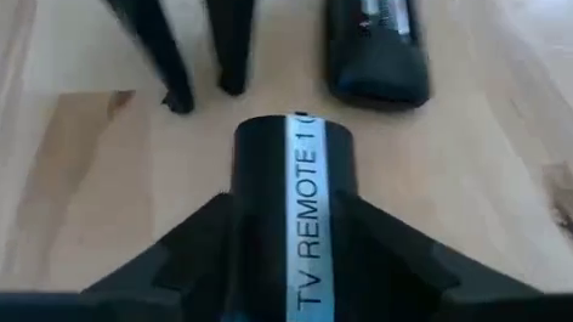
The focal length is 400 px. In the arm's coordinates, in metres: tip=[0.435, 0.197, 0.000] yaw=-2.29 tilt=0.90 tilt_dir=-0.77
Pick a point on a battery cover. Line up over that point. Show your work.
Battery cover: at (298, 221)
Where the gripper would land: (287, 209)
Gap right in the image ≈ 0.001 m
Gap up in the image ≈ -0.007 m
Image right, in the arm's axes = (cos(yaw), sin(yaw)) = (cos(-2.29), sin(-2.29)) = (-0.659, -0.752)
Image up, in the arm's axes = (-sin(yaw), cos(yaw)) = (0.752, -0.659)
Move = gap right · image right + gap up · image up = 0.001 · (-0.659, -0.752) + (-0.007) · (0.752, -0.659) = (-0.006, 0.004) m
Target = tip + move = (0.435, 0.197) + (-0.006, 0.004) = (0.429, 0.201) m
Distance to move = √((-0.006)² + 0.004²) = 0.007 m
Lined up before the move (within 0.02 m)? 0.007 < 0.02, so yes
